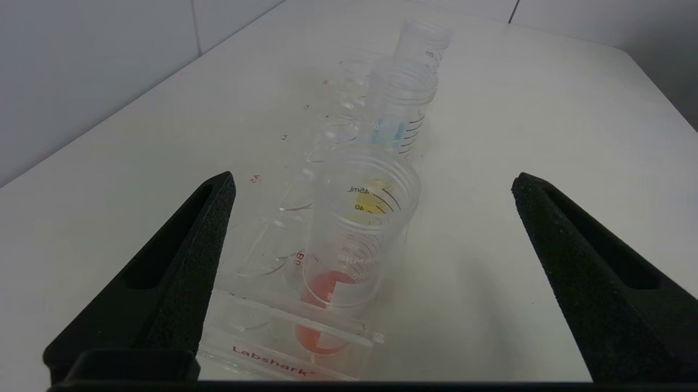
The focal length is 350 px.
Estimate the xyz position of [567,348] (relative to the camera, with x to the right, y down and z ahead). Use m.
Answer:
(0.134, 0.094, 0.210)

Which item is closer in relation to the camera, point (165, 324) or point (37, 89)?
point (165, 324)

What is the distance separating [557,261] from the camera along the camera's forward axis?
0.313 feet

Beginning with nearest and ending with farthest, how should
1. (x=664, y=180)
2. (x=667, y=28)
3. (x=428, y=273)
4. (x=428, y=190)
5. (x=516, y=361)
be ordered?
(x=516, y=361), (x=428, y=273), (x=428, y=190), (x=664, y=180), (x=667, y=28)

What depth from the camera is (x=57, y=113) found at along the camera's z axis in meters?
0.264

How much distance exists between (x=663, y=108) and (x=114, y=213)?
661mm

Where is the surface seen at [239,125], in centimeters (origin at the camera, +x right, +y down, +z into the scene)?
(-9.9, -6.3, 32.6)

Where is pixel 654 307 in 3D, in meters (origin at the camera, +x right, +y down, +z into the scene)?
(0.061, 0.023, 0.069)

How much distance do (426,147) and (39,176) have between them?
0.314 metres

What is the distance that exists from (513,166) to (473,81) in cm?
17.5

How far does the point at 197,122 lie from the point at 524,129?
34.3 cm

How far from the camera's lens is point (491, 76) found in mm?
483

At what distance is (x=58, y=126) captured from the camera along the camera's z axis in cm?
26.7

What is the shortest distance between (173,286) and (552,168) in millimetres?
363

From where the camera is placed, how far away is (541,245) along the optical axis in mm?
104

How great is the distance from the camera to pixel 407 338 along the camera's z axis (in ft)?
0.666

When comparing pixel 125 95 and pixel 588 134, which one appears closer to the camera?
pixel 125 95

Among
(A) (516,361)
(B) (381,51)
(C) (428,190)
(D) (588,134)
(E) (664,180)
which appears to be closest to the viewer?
(A) (516,361)

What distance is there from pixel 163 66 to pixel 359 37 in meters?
0.283

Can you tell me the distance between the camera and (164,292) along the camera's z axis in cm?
7.3

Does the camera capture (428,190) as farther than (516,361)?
Yes

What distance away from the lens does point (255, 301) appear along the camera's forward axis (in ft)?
0.653

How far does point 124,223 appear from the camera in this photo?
23.2cm
